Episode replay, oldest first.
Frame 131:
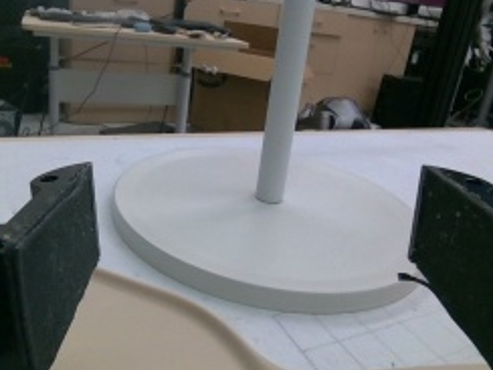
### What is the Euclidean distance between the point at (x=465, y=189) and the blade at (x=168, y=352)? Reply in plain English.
Around 13.1cm, point to point.

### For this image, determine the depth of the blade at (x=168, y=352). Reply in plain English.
Depth: 17.5cm.

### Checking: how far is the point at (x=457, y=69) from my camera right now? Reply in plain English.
147.6cm or so.

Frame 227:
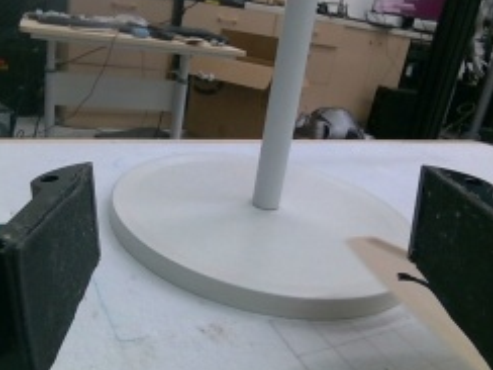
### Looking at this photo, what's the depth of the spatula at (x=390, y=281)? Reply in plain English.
Estimated at 24.5cm.

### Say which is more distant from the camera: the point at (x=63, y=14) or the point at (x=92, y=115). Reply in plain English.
Probably the point at (x=92, y=115).

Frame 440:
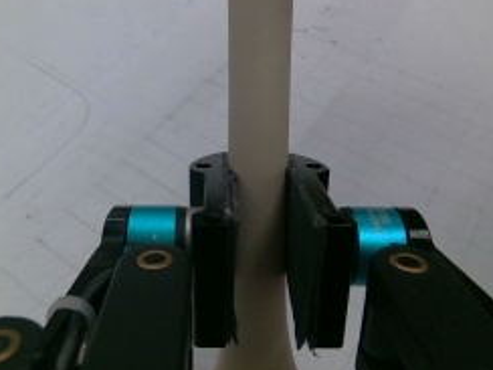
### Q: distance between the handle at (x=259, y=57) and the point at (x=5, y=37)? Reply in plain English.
Straight line: 27.0cm.

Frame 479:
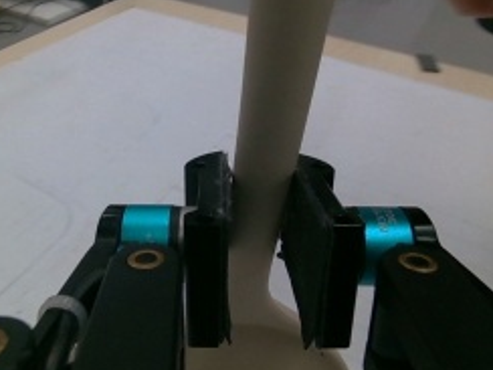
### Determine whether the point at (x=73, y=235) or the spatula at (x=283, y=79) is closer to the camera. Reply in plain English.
The spatula at (x=283, y=79), I think.

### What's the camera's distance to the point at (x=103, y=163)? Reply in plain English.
Approximately 33.5cm.

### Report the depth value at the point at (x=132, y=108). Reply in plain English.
Approximately 39.7cm.

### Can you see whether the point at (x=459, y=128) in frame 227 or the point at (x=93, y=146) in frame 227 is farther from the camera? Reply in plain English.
That's the point at (x=459, y=128) in frame 227.

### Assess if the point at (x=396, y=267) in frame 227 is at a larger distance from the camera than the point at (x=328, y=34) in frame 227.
no

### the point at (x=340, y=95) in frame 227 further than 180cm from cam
yes

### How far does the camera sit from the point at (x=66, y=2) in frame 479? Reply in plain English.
The depth is 219.2cm.

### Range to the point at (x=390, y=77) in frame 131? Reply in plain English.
Maybe 324.9cm.

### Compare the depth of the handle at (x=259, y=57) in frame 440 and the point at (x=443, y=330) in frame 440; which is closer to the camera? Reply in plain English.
Closer: the point at (x=443, y=330) in frame 440

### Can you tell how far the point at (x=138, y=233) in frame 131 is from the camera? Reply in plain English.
Somewhere near 23.9cm.

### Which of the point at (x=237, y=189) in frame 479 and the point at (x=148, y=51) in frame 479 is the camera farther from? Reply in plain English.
That's the point at (x=148, y=51) in frame 479.

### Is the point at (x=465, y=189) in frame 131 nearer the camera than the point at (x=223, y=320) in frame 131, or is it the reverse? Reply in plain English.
The point at (x=465, y=189) in frame 131 is nearer the lens.

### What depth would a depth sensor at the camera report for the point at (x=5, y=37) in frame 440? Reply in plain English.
Roughly 28.5cm from the viewpoint.

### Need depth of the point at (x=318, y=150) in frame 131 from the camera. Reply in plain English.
Somewhere near 46.7cm.

